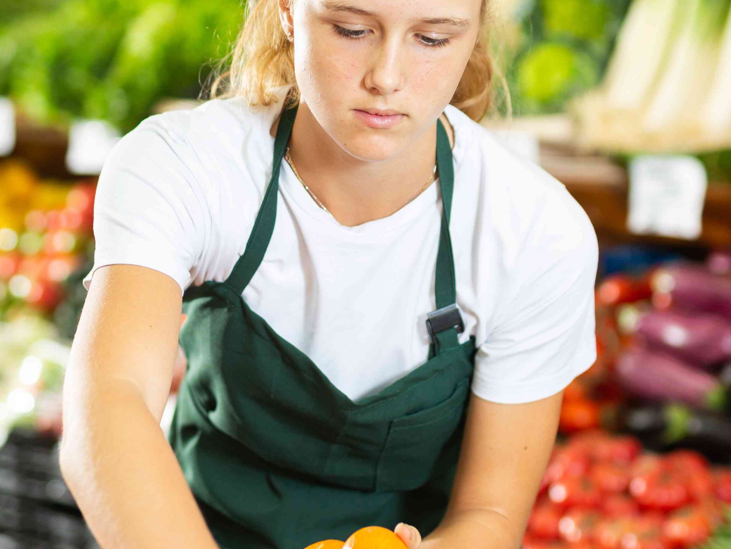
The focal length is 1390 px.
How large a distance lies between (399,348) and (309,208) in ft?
0.76

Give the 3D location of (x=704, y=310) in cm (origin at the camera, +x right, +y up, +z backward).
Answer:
(81, -9, -330)

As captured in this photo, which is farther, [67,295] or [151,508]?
[67,295]

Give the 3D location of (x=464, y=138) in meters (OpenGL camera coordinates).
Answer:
(0.13, 0.18, -1.88)

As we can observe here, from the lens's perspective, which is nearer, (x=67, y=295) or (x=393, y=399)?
(x=393, y=399)

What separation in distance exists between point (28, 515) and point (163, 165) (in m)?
2.20

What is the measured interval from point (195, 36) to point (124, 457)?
289 centimetres

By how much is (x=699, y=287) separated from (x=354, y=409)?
5.34 feet

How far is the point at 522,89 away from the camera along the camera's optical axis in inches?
138

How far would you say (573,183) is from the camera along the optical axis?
322cm

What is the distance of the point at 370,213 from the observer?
1.83 meters

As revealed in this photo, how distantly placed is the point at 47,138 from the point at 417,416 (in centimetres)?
284

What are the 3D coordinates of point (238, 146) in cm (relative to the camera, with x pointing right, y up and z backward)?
(-16, 16, -181)

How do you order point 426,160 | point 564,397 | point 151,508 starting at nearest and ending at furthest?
point 151,508, point 426,160, point 564,397

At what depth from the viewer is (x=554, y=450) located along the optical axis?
3145 mm

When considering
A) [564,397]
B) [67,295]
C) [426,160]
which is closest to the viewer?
[426,160]

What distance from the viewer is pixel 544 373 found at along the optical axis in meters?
1.85

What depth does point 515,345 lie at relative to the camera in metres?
1.84

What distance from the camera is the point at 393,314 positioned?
1.87 meters

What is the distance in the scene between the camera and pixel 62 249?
4188 mm

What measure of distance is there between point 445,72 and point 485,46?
0.46 metres

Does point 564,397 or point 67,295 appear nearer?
point 564,397

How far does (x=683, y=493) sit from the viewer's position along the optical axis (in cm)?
286
